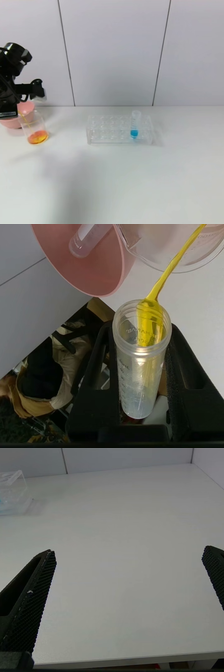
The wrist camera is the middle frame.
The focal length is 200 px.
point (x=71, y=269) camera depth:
11.7 inches.
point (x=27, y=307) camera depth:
21.0 inches.
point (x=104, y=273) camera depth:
11.4 inches.
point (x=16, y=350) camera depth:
26.1 inches.
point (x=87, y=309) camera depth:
47.6 inches.
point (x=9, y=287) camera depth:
16.5 inches.
